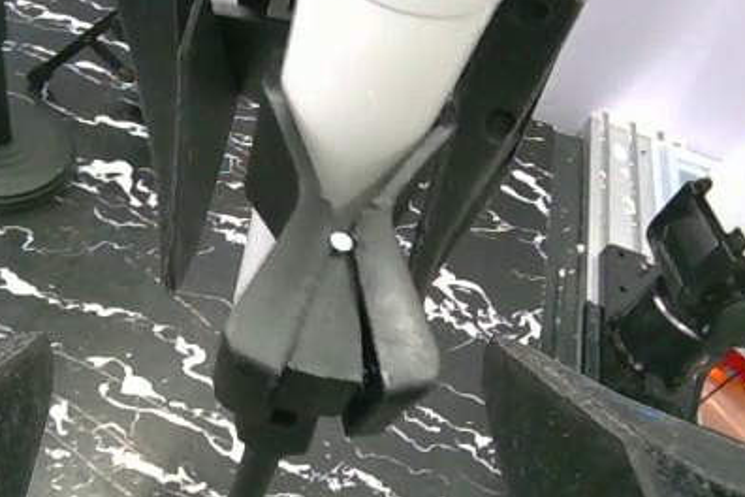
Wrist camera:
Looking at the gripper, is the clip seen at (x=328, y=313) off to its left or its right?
right

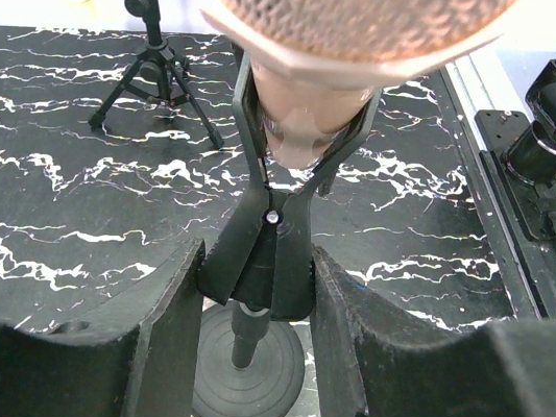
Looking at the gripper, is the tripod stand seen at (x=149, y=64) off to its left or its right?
left

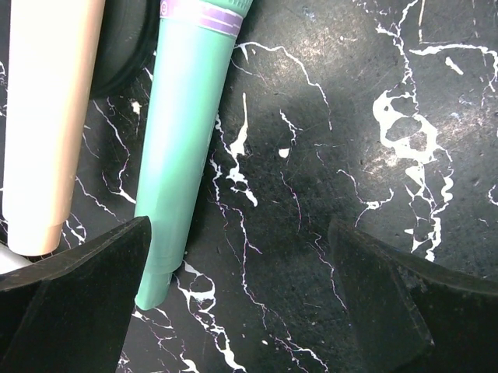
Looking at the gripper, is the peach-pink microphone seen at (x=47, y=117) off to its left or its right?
left

